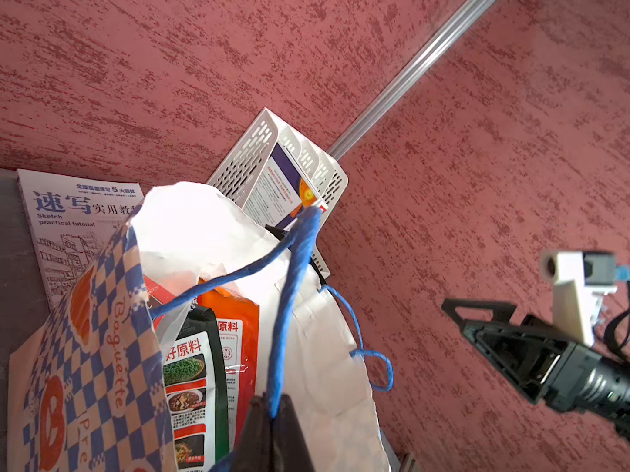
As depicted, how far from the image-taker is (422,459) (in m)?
0.762

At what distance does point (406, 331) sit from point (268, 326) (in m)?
0.545

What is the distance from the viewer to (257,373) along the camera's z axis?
0.330m

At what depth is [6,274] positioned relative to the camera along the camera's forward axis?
304mm

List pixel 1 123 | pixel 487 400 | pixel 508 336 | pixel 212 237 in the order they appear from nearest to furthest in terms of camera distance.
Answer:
pixel 212 237 < pixel 508 336 < pixel 1 123 < pixel 487 400

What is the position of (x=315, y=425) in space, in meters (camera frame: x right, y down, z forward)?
(-0.002, 0.172, 0.282)

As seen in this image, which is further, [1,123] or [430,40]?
[430,40]

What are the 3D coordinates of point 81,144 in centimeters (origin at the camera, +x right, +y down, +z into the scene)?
(-39.3, -14.5, 44.2)

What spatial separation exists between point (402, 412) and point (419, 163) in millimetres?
604

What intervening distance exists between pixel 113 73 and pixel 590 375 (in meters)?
0.661

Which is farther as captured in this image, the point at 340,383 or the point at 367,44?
the point at 367,44

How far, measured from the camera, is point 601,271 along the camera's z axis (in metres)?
0.321

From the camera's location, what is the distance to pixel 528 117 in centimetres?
72.3

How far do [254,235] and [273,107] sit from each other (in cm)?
43.2

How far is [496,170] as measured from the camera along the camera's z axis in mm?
742

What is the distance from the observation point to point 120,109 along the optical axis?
1.444 feet

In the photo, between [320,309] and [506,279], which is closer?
[320,309]

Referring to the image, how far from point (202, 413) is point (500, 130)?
0.806 meters

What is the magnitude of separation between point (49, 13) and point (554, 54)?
2.990 feet

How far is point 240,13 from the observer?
448mm

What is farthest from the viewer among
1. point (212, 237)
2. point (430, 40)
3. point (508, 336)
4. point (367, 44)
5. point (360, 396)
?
point (430, 40)

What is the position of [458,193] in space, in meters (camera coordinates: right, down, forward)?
(0.337, -0.095, 0.770)

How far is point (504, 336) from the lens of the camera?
31.4cm
